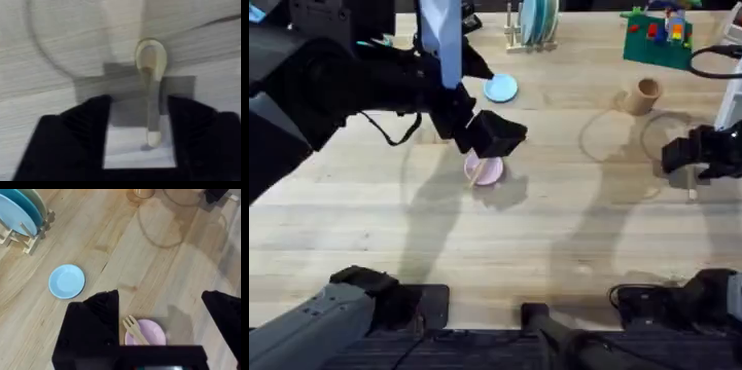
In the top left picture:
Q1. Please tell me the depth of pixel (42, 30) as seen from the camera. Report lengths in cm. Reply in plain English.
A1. The camera is 18.1 cm from pixel (42, 30).

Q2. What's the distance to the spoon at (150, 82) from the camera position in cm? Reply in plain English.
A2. 19.4 cm from the camera.

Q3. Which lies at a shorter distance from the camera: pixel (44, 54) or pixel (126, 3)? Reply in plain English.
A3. I'd say pixel (126, 3).

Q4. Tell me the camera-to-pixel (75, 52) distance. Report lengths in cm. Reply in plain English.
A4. It's about 18.8 cm away.

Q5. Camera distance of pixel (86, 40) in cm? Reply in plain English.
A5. Looks like 18.3 cm.

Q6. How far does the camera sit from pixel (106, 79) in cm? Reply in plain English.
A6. Depth: 19.9 cm.

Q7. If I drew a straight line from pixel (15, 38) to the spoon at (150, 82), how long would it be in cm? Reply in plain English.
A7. roughly 11.5 cm

